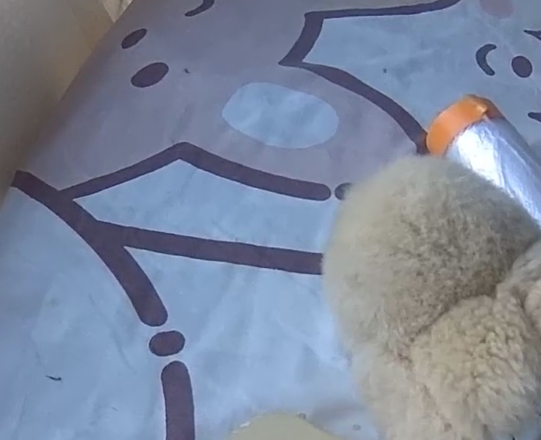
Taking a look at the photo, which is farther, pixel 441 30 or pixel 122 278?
pixel 441 30

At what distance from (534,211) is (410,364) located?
0.096 metres

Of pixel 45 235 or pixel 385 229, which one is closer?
pixel 385 229

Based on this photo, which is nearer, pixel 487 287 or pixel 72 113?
pixel 487 287

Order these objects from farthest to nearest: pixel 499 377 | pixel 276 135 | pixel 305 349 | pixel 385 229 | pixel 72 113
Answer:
1. pixel 72 113
2. pixel 276 135
3. pixel 305 349
4. pixel 385 229
5. pixel 499 377

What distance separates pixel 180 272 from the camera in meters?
0.254

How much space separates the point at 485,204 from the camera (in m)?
0.176

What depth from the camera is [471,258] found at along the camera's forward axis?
0.168 meters

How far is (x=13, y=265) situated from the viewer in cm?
26.9

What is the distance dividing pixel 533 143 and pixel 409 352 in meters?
0.182

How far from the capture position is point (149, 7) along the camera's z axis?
40.2 cm

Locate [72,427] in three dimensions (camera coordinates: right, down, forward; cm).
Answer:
(-8.2, 8.3, 21.1)

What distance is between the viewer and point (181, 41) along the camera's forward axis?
365 millimetres

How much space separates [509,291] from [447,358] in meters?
0.029

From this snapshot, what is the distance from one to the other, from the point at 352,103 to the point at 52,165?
0.174 meters

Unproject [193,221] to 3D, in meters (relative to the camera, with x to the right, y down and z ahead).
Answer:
(-0.037, 0.000, 0.271)

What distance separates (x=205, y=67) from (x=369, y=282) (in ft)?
0.694

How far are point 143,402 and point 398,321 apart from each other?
110 millimetres

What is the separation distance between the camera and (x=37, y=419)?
0.215m

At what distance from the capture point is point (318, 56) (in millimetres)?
345

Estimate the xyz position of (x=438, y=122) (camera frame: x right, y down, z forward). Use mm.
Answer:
(81, -49, 264)

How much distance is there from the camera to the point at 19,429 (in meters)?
0.212

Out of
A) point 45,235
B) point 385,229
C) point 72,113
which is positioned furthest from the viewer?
point 72,113
